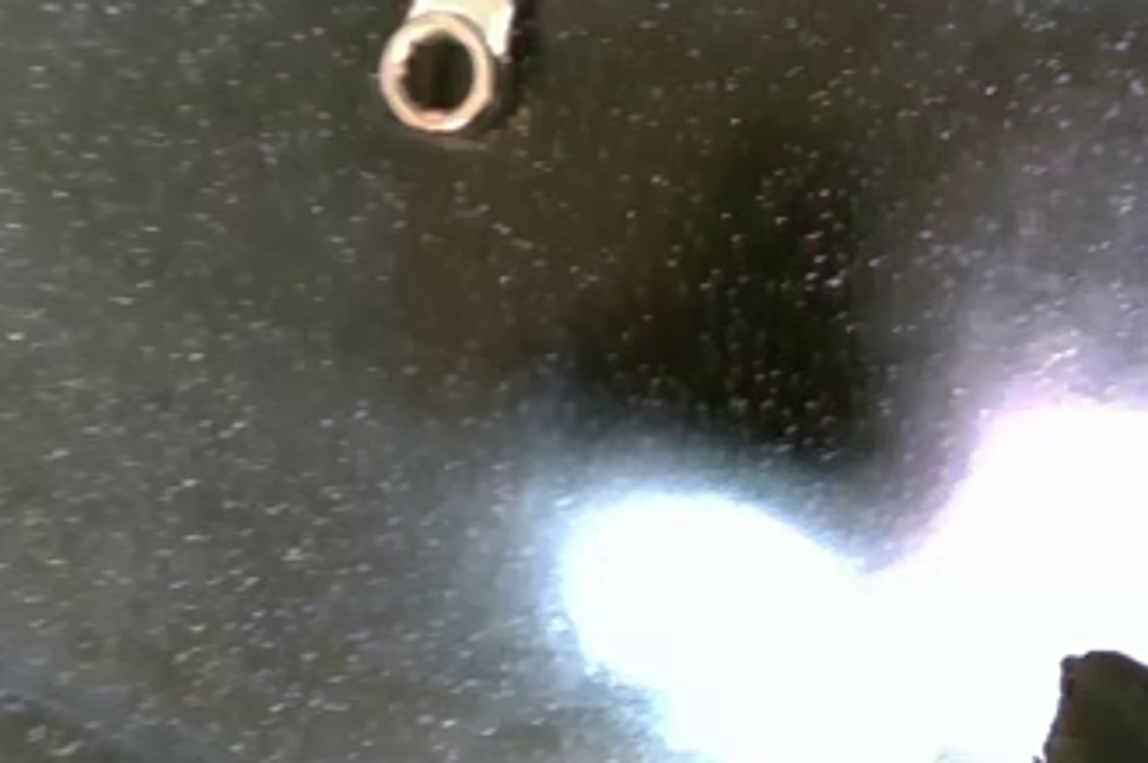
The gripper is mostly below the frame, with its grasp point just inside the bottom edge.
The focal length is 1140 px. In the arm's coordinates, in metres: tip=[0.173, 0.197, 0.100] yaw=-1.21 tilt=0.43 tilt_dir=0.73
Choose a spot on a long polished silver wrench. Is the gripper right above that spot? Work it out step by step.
Long polished silver wrench: at (442, 71)
Where the gripper would land: (602, 504)
Gap right in the picture: about -0.027 m
Gap up in the picture: about 0.068 m
Picture right, in the arm's axes = (cos(yaw), sin(yaw)) = (cos(-1.21), sin(-1.21)) = (0.353, -0.936)
Picture up, in the arm's axes = (-sin(yaw), cos(yaw)) = (0.936, 0.353)
Move = gap right * picture right + gap up * picture up = -0.027 * (0.353, -0.936) + 0.068 * (0.936, 0.353) = (0.054, 0.049) m
Target = tip + move = (0.173, 0.197) + (0.054, 0.049) = (0.227, 0.246) m
Length of the move = sqrt(0.054^2 + 0.049^2) = 0.073 m
Lined up (within 0.02 m)? 0.073 >= 0.02, so no
